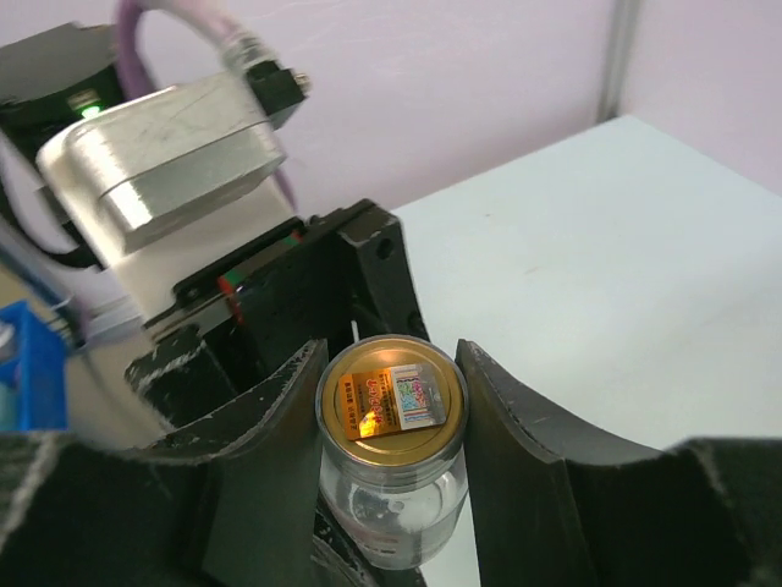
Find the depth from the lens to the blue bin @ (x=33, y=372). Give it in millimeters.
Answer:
598 mm
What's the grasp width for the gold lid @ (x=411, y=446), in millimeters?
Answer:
35 mm
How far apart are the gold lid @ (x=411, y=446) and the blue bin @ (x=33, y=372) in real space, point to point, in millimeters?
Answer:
676 mm
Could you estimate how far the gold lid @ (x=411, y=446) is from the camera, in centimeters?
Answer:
11.0 cm
